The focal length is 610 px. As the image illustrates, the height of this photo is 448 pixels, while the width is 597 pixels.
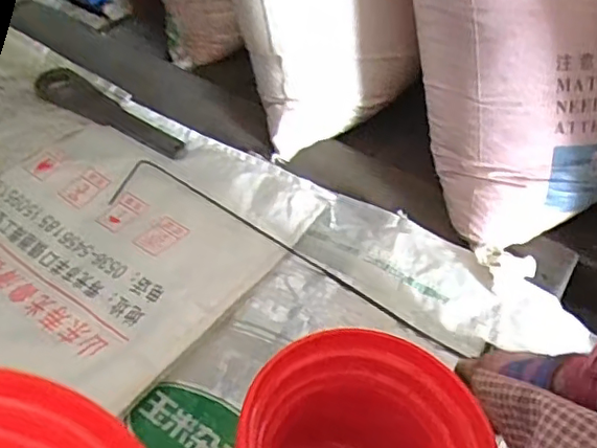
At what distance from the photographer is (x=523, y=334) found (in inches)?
26.63

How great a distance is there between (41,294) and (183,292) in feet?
0.581

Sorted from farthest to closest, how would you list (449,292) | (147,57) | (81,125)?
(147,57), (81,125), (449,292)

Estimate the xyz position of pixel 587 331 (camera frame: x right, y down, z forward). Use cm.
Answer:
(33.4, 12.4, 70.2)

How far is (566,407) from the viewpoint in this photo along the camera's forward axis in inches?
13.49

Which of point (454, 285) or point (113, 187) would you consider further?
point (113, 187)

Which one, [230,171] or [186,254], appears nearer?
[186,254]

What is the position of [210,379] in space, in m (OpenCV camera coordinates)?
(-0.097, 0.171, 0.667)

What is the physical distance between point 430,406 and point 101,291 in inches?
17.25

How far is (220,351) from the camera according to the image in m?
0.688

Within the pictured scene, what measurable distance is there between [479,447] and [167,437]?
0.314 m

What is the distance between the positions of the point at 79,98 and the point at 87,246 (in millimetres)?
327

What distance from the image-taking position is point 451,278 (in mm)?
724

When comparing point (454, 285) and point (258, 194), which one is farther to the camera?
point (258, 194)

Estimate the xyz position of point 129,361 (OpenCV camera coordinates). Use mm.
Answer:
(-189, 153, 676)

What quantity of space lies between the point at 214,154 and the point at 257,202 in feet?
0.407

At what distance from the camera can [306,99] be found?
911 millimetres

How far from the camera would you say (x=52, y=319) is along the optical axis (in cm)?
71.7

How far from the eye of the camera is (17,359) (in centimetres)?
66.1

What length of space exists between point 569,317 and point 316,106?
1.501 ft

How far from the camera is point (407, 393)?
1.678ft

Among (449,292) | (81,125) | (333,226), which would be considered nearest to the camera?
(449,292)

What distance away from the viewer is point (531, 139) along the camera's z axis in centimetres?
69.9
